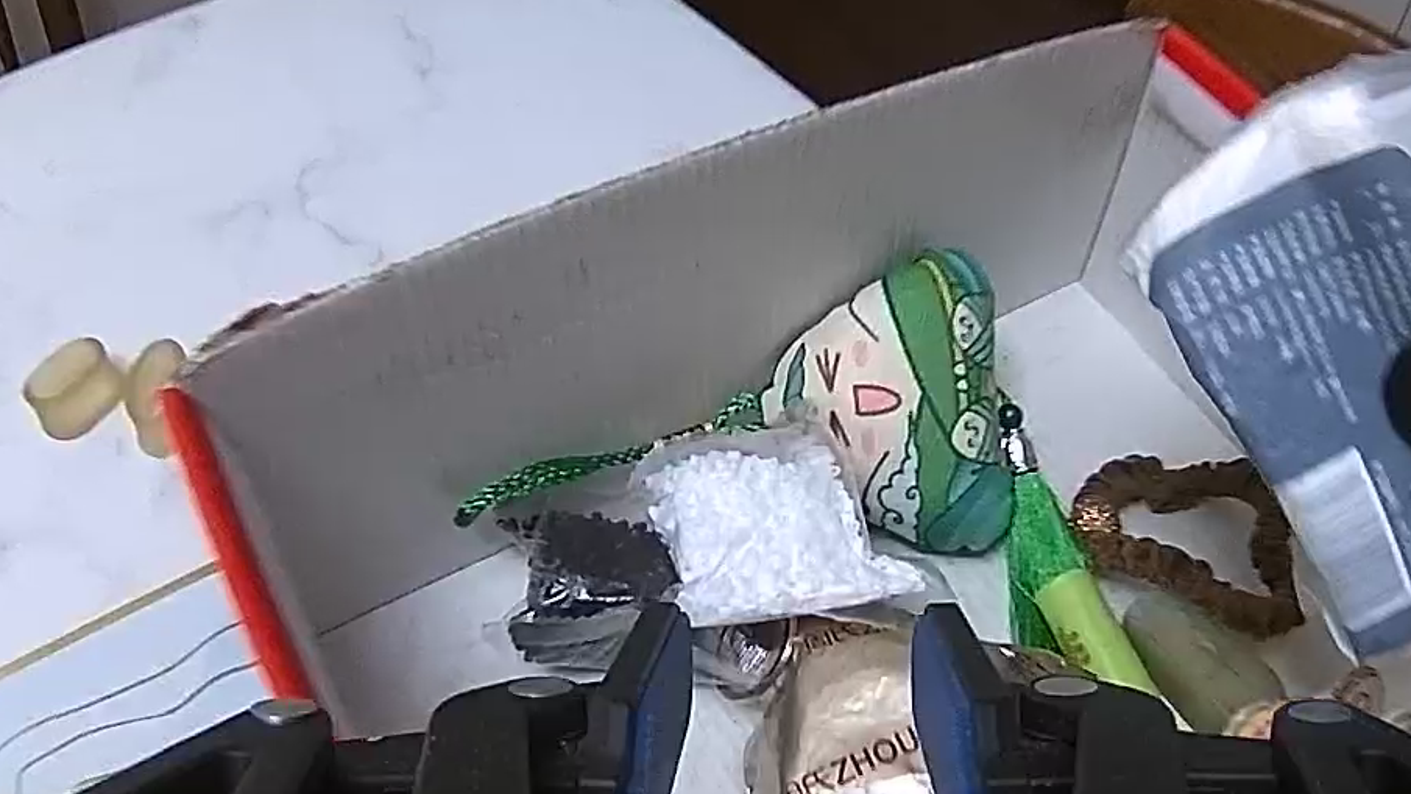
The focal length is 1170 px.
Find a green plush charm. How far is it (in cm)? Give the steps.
Location: (923, 406)
Opposite edges: (839, 306), (1009, 487)
Apparent span = √((1009 - 839)² + (487 - 306)²) = 248 px
Actual span ≈ 6.7 cm
Depth = focal length · actual span / apparent span = 1170 · 6.7 / 248 = 31.6 cm
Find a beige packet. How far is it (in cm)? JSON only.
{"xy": [845, 780], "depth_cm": 24.4}
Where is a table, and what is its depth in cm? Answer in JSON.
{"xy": [35, 250], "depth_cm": 36.6}
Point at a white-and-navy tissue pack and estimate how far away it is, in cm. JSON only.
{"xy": [1344, 343], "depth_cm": 18.8}
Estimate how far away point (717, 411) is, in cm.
32.6
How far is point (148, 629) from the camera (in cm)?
28.2
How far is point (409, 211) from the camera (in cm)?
39.5
